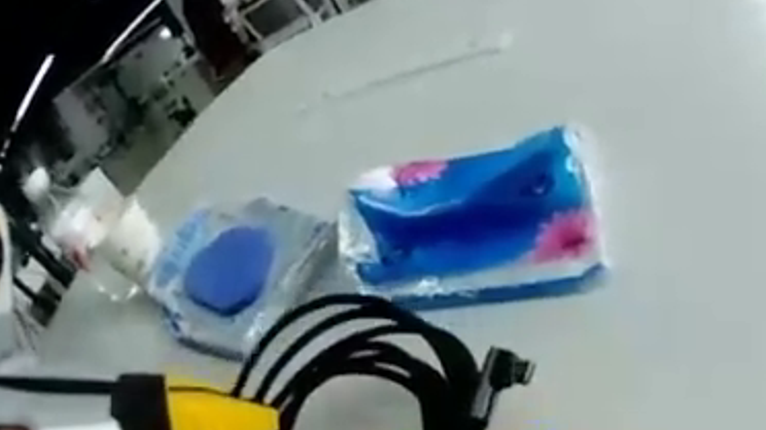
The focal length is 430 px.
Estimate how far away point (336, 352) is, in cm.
16.7
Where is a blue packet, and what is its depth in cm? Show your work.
Location: (491, 225)
Opposite edges: (340, 253), (591, 203)
Apparent size = √((591 - 340)² + (253 - 203)²) = 256 px
True size ≈ 13.4 cm
Distance from the camera = focal length × true size / apparent size = 430 × 13.4 / 256 = 22.5 cm
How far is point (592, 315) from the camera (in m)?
0.175
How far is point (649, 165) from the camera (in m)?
0.217
